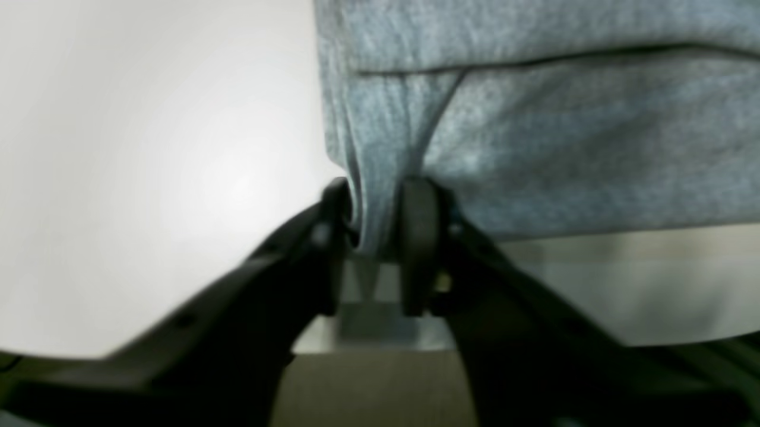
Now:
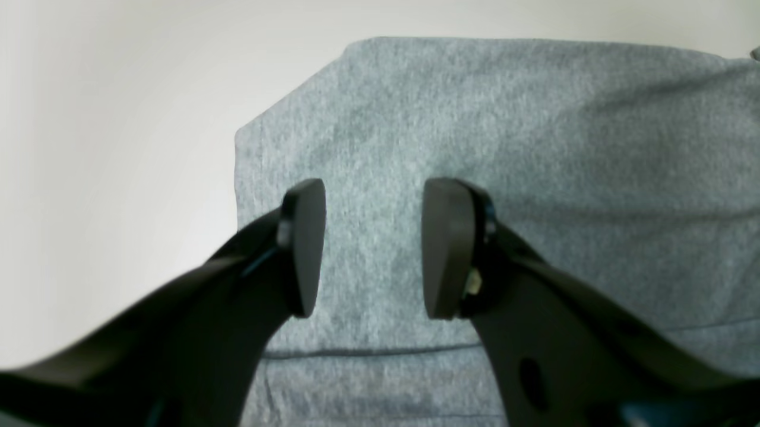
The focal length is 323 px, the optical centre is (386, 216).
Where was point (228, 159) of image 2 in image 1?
out of view
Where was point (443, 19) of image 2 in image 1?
out of view
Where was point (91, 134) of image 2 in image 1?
out of view
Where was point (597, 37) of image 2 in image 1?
out of view
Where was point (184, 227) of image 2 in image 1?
out of view
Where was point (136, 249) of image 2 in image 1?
out of view
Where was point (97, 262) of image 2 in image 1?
out of view
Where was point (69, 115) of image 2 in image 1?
out of view
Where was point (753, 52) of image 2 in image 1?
out of view
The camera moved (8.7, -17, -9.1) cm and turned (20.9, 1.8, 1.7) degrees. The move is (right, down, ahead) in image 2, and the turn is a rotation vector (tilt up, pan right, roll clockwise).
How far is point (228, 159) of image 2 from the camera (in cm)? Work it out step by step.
In image 1: out of view, so can't triangulate
Depth ≈ 21.0 cm
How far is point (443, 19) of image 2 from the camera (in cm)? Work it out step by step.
In image 1: out of view, so can't triangulate
Depth ≈ 22.3 cm
